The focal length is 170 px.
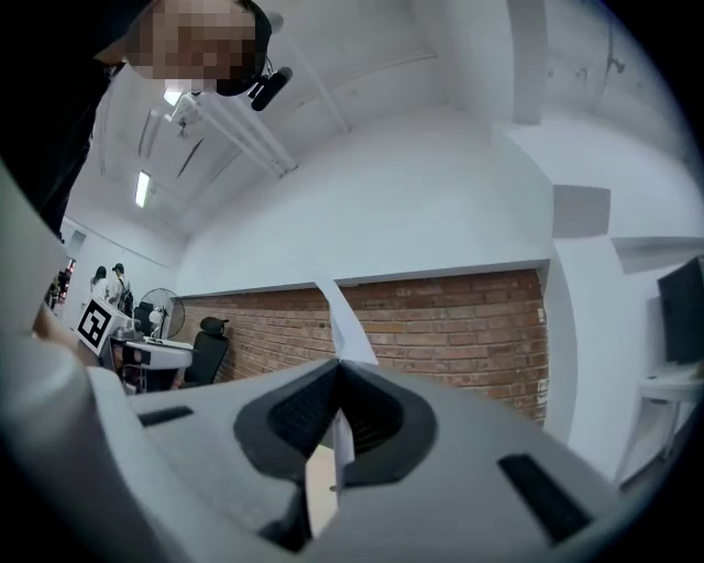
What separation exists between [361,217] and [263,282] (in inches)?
31.62

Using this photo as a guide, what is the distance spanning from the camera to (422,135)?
927 mm

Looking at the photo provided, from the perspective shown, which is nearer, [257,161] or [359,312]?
[359,312]

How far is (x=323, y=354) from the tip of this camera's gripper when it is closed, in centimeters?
87.2

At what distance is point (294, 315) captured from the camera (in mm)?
1086

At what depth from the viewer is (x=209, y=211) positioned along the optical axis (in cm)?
262.3

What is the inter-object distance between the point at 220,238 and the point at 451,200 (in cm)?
255.0

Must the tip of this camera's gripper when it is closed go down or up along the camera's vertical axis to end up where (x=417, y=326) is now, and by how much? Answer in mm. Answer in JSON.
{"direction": "down", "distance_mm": 154}

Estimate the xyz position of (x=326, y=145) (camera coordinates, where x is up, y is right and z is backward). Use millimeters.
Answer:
(1441, -189, -1476)

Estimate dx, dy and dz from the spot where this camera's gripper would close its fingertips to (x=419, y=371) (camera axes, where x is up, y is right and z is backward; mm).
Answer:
(-346, 344, -550)

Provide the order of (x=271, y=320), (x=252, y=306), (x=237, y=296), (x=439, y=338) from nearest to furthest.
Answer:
(x=439, y=338) < (x=271, y=320) < (x=252, y=306) < (x=237, y=296)

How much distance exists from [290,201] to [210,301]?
5.403 ft

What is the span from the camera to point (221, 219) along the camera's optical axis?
7.331ft

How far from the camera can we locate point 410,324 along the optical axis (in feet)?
2.44

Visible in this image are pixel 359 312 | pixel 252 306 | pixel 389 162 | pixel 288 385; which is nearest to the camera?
pixel 288 385

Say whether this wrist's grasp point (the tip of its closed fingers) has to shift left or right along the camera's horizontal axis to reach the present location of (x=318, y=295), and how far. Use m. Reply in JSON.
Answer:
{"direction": "left", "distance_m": 0.155}

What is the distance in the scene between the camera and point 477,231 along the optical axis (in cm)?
60.1

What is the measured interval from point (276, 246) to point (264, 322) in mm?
589

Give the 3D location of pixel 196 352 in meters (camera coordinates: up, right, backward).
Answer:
(-0.657, -1.371, -1.181)

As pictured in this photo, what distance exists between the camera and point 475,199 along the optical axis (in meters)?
0.64

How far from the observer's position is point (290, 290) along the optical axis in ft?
3.83

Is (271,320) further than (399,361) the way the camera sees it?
Yes

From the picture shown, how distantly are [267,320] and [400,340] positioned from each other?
95.9 centimetres

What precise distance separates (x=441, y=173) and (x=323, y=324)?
1.11m

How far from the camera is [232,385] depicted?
65 millimetres

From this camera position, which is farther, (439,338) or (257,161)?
(257,161)

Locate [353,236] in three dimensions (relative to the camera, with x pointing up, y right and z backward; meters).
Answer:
(0.245, 0.052, -0.894)
